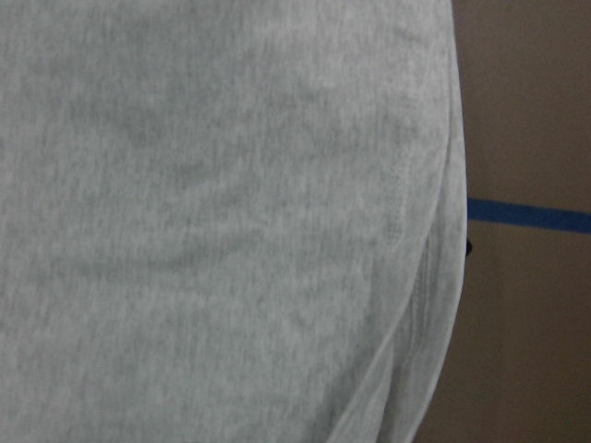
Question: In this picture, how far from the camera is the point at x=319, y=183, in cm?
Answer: Approx. 17.5 cm

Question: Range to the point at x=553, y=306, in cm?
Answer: Approx. 19.0 cm

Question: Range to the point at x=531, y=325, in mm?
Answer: Approx. 188 mm

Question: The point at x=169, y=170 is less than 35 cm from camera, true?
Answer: Yes

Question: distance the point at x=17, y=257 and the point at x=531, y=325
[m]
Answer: Approx. 0.214 m

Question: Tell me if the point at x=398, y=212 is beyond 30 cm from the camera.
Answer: No

